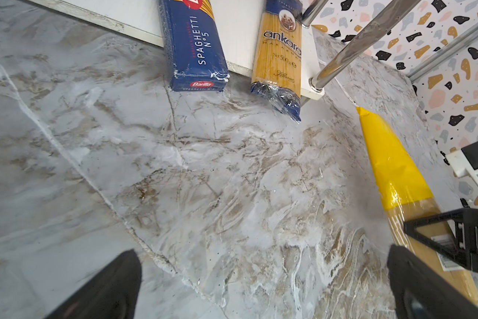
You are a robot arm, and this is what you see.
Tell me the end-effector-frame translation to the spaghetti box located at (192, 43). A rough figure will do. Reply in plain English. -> My fingers reach the spaghetti box once I move 8 cm to the left, 3 cm up and 24 cm forward.
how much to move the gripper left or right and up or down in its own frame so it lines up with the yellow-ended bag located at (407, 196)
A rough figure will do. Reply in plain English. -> To center the yellow-ended bag located at (407, 196) on the tool axis, the gripper moves 21 cm to the right and 17 cm down.
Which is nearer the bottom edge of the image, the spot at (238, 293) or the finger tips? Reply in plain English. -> The spot at (238, 293) is nearer the bottom of the image than the finger tips.
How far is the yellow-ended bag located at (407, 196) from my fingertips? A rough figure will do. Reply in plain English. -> The yellow-ended bag sits 34 cm from the gripper's fingertips.
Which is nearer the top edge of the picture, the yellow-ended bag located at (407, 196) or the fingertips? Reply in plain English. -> The yellow-ended bag located at (407, 196) is nearer the top of the picture than the fingertips.
